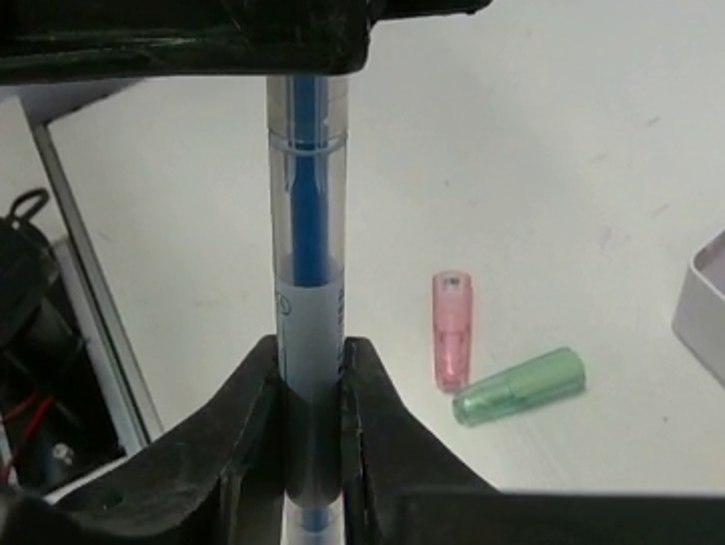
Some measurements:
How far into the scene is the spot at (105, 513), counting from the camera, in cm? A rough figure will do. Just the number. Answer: 7
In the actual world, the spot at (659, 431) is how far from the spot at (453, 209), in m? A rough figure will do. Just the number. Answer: 0.21
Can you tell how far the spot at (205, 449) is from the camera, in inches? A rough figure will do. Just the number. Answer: 4
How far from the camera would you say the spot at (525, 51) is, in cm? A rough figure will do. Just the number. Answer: 67
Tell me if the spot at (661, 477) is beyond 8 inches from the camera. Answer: yes
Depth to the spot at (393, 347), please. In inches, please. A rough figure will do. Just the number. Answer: 21
